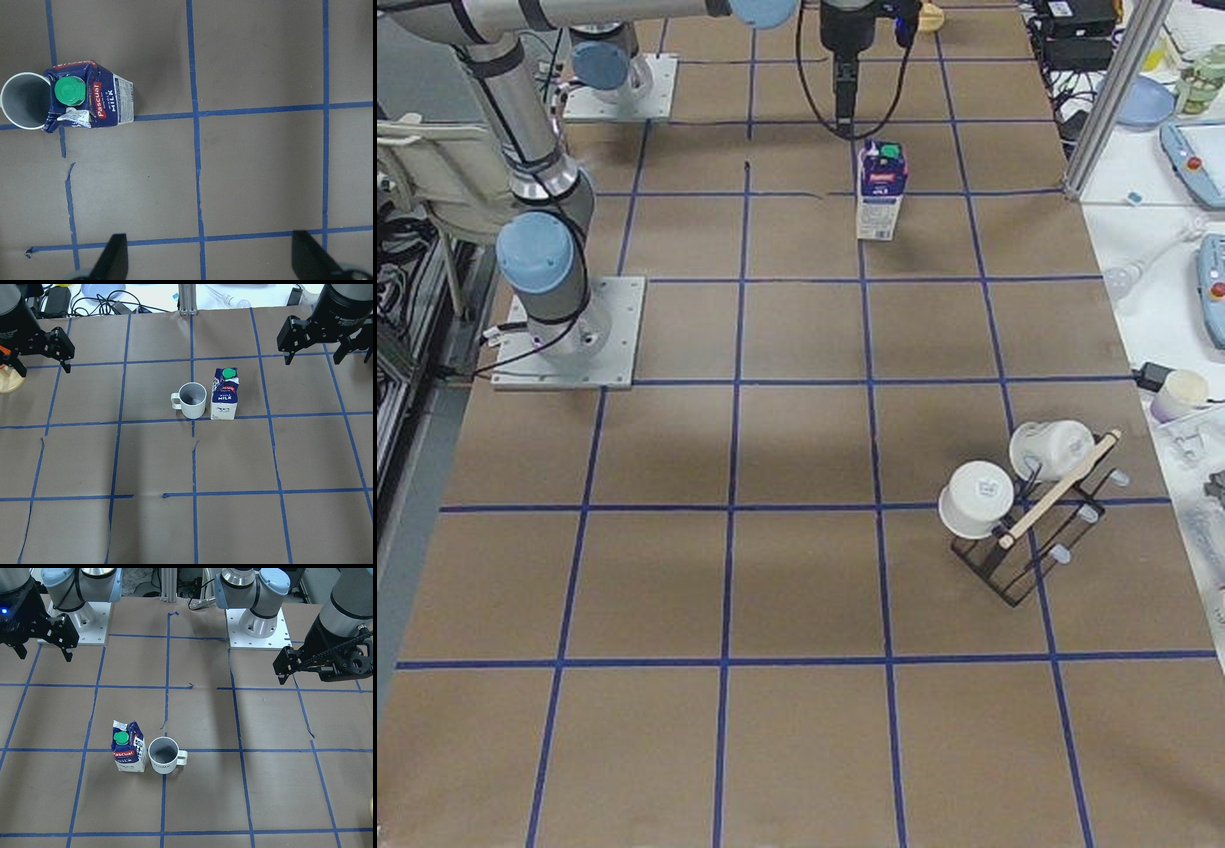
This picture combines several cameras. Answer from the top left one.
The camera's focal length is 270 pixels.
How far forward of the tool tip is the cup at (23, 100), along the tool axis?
approx. 29.0 cm
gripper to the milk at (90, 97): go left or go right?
left
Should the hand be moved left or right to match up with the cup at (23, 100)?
left
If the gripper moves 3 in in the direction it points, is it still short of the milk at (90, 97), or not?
yep
